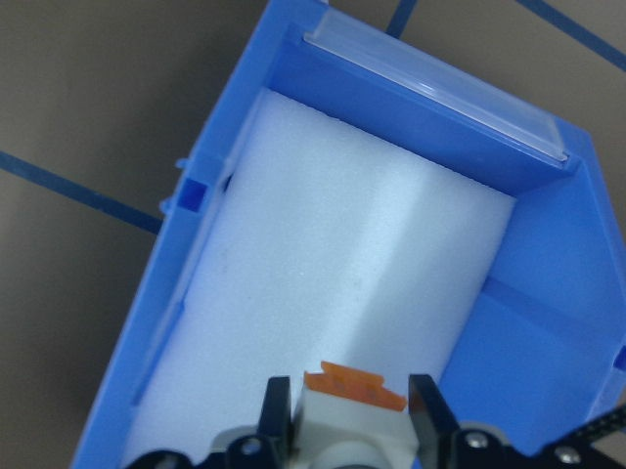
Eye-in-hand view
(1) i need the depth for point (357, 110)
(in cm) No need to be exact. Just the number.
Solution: 27
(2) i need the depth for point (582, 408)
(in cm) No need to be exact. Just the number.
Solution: 22
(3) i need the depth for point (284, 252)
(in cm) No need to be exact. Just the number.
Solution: 30
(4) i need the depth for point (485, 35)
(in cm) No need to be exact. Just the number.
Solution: 31
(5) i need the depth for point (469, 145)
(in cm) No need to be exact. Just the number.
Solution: 27
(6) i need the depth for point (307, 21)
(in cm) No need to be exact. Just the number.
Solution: 23
